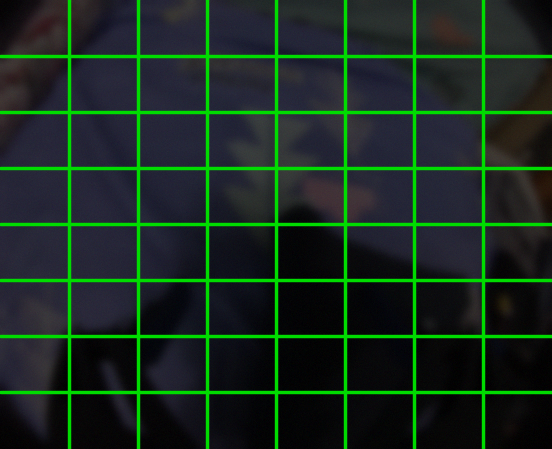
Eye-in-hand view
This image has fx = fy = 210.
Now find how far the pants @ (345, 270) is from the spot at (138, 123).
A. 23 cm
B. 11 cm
A
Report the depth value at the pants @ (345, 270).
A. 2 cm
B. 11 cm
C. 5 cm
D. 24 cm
B
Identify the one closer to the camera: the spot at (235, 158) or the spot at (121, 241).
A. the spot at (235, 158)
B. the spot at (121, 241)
B
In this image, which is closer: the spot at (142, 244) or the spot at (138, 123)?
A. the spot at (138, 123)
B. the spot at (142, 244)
B
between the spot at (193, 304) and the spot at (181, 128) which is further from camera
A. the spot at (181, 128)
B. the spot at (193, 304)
A
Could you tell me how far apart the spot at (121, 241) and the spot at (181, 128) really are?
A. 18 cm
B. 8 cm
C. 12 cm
C
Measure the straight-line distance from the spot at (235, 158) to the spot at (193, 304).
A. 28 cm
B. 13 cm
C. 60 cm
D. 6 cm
B
